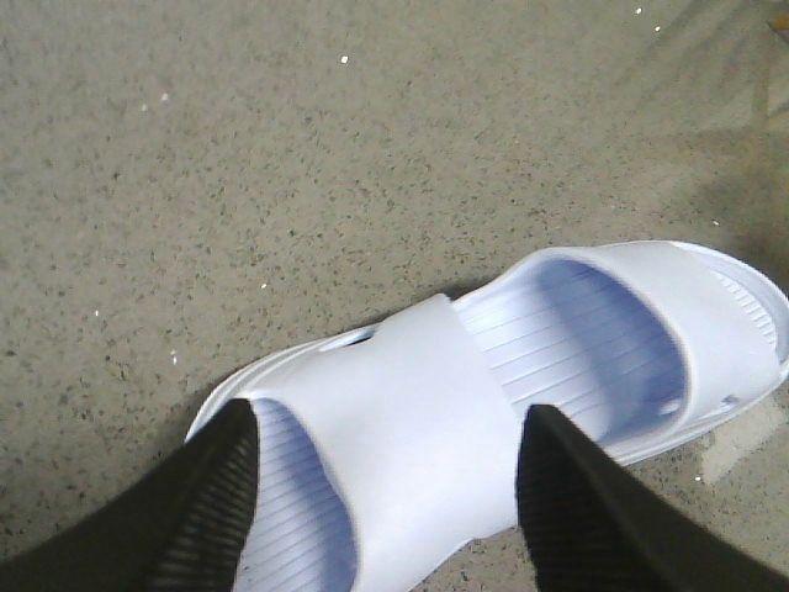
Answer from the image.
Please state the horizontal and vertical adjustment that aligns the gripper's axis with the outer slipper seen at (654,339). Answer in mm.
right 117 millimeters / down 52 millimeters
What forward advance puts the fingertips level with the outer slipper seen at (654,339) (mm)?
145 millimeters
